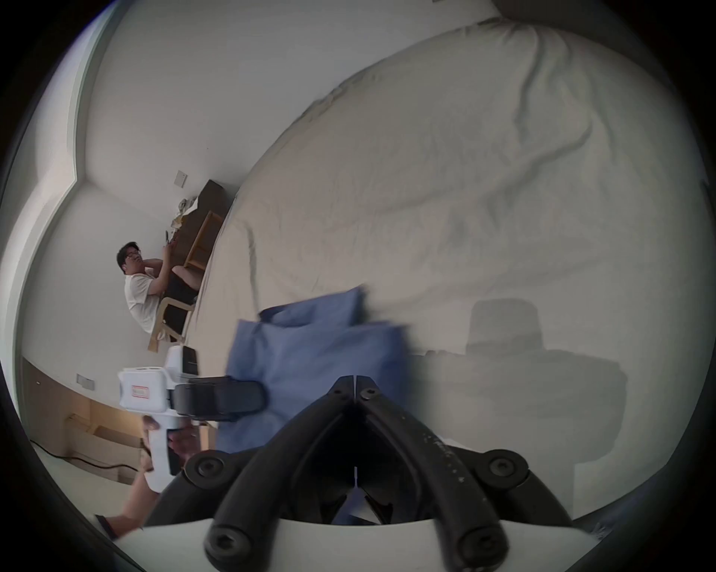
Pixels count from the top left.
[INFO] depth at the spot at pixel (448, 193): 0.190 m
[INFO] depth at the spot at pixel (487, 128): 0.180 m
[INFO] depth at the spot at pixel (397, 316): 0.180 m
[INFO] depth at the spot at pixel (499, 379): 0.114 m
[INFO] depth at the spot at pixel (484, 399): 0.115 m
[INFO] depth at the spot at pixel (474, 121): 0.196 m
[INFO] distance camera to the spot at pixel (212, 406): 0.171 m
